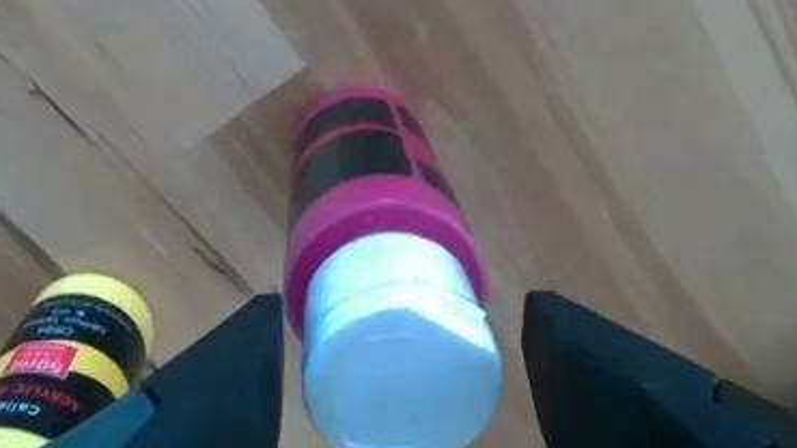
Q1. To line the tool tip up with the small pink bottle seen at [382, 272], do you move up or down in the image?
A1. For pointing at the small pink bottle seen at [382, 272], the required shift in the wrist image is up.

